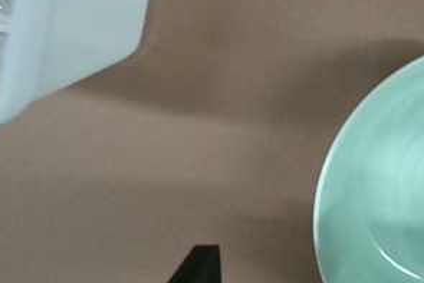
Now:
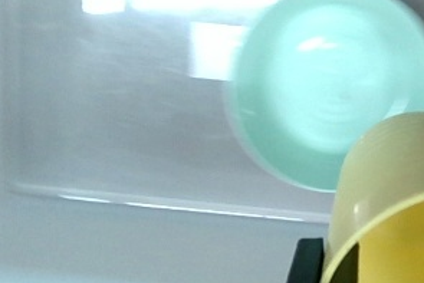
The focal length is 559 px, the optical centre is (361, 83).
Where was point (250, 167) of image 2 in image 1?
out of view
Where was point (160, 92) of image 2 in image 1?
out of view
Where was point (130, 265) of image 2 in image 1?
out of view
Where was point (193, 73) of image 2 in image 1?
out of view
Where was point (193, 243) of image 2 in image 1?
out of view
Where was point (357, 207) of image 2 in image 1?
moved
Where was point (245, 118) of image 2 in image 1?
out of view
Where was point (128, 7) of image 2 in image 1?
out of view
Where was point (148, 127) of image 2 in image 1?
out of view
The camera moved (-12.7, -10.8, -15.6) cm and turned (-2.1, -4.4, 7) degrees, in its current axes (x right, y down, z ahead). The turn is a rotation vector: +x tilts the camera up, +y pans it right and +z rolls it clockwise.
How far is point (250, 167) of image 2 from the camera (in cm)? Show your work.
In image 1: out of view, so can't triangulate
Depth ≈ 36.7 cm
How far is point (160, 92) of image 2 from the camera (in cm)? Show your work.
In image 1: out of view, so can't triangulate
Depth ≈ 35.9 cm
